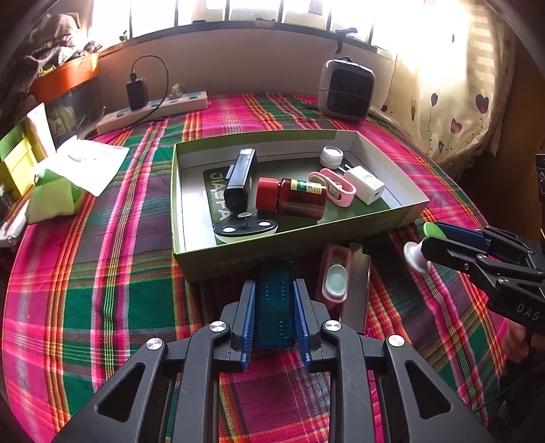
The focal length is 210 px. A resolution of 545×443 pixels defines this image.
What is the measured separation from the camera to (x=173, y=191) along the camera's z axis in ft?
0.499

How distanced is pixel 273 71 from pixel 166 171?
0.465m

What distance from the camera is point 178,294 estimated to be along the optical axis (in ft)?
0.437

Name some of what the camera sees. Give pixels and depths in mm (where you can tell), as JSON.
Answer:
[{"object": "grey slab", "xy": [356, 290], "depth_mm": 137}, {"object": "tissue pack", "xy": [55, 190]}, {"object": "pink clip", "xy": [332, 187], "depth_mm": 199}, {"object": "pink case", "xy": [336, 279], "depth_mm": 129}, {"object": "curtain", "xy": [453, 102]}, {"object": "white charger", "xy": [364, 185], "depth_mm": 201}]

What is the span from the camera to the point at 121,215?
173 millimetres

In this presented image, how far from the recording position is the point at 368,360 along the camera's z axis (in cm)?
6.3

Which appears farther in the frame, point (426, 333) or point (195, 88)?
point (195, 88)

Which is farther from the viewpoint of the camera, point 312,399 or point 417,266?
point 417,266

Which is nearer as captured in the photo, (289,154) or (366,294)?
(366,294)

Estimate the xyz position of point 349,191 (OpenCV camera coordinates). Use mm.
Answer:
(80, -41, 202)

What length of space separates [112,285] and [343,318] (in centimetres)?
17.5

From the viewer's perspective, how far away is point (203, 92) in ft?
1.252

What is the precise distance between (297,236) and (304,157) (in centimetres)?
15.8

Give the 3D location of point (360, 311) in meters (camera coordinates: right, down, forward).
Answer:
(0.061, 0.055, 0.128)

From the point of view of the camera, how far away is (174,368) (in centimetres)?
6.3

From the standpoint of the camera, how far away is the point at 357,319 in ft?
0.408

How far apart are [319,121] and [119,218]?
14.57 inches

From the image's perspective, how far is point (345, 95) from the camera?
0.349m
